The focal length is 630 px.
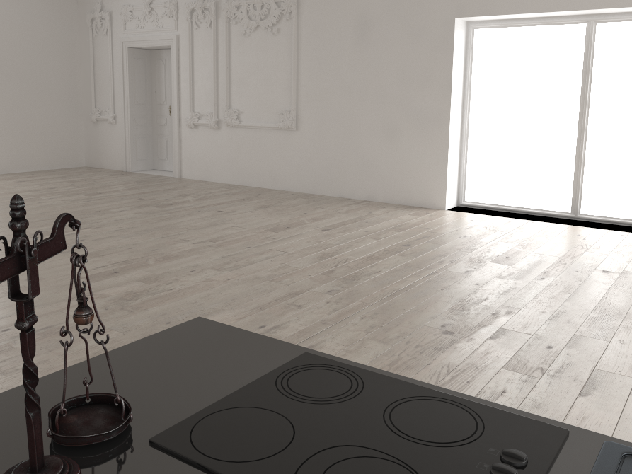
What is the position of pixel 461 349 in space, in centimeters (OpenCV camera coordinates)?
(89, 69, 392)

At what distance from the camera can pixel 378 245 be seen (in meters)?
6.59

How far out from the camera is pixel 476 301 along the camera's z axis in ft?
15.9

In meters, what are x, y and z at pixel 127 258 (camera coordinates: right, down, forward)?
(-1.77, 0.20, 5.88)

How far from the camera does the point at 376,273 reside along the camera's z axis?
554 cm

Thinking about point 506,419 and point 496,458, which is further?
point 506,419

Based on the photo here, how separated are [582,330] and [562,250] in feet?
7.81

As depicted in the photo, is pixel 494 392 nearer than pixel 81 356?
Yes

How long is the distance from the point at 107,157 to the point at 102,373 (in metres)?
12.0

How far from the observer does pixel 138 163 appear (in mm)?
12463

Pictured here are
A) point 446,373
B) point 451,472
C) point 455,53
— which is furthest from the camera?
point 455,53

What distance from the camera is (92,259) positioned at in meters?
5.83

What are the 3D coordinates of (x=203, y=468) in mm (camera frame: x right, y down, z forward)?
(-194, 398, 1103)

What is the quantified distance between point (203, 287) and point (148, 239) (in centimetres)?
188

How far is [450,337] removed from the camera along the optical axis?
410 cm

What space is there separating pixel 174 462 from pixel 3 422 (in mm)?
381

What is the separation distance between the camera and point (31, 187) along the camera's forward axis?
33.0ft

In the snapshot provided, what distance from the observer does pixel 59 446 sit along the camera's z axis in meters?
1.16

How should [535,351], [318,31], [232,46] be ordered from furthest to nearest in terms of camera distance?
[232,46]
[318,31]
[535,351]

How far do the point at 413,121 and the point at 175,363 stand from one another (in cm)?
768

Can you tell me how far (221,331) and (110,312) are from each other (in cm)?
298

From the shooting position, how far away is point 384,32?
876 cm

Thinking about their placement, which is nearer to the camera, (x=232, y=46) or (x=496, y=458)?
(x=496, y=458)
